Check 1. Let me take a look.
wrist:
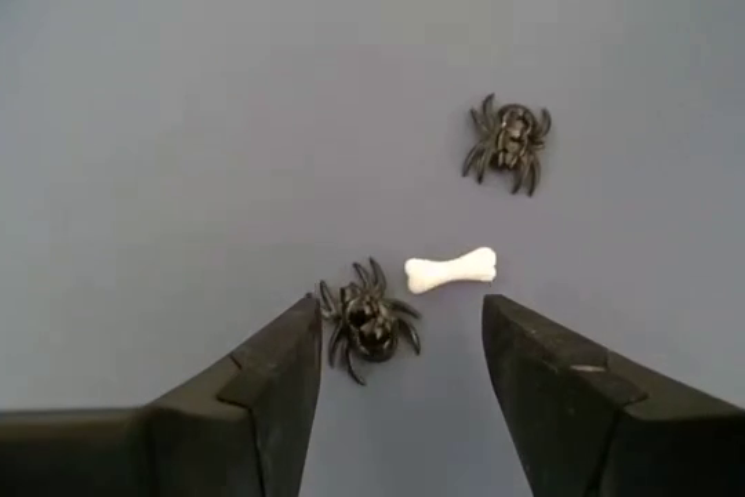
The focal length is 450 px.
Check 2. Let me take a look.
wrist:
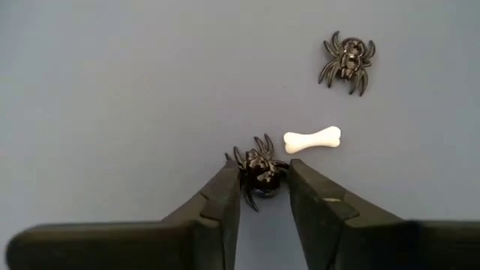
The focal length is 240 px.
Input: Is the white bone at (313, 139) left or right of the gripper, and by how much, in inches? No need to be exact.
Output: right by 1
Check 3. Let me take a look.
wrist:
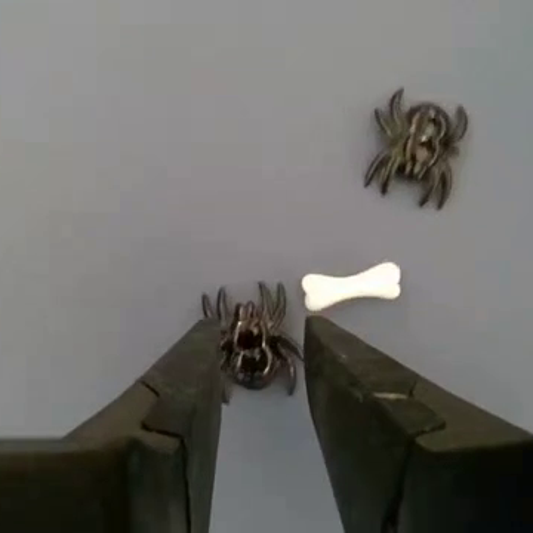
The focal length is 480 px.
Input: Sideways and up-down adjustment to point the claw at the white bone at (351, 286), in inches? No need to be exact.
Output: right by 1 / up by 0
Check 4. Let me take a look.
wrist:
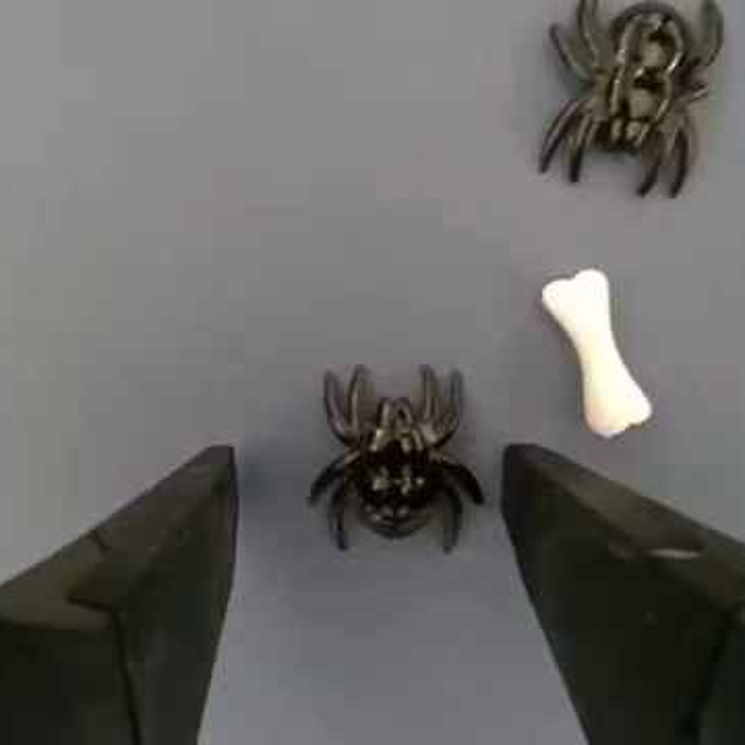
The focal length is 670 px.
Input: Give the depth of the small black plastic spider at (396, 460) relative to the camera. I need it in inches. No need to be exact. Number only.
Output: 4
